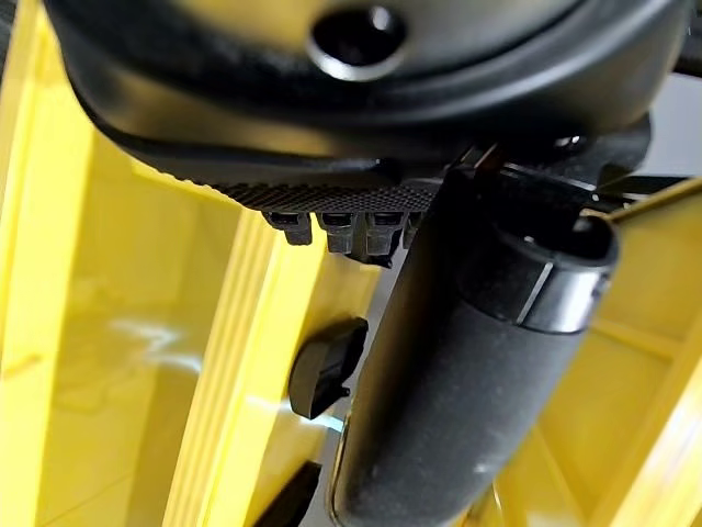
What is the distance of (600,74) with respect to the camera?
46 millimetres

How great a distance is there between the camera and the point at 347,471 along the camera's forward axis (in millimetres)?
82

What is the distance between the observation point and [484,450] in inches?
2.56

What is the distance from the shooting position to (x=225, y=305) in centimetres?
31.3

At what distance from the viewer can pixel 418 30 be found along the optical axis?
0.145 ft

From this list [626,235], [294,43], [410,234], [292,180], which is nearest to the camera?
[294,43]

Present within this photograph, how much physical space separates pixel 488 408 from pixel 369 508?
1.62 inches

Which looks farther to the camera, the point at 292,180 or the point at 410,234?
the point at 410,234

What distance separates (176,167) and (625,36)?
75 millimetres

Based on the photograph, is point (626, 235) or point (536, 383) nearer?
point (536, 383)

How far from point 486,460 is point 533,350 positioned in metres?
0.03

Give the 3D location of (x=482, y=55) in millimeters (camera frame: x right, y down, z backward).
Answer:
(16, -31, -46)

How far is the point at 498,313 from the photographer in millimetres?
55

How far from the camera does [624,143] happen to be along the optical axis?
0.06 meters

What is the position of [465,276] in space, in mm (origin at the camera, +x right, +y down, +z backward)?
(16, 0, -55)

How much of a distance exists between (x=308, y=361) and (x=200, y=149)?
1.269 feet

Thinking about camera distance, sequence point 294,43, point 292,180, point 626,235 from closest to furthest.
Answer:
1. point 294,43
2. point 292,180
3. point 626,235

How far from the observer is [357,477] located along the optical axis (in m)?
0.08

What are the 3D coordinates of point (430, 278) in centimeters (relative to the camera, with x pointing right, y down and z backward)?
(1.2, 0.0, -6.0)

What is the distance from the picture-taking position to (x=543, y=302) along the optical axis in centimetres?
5.2
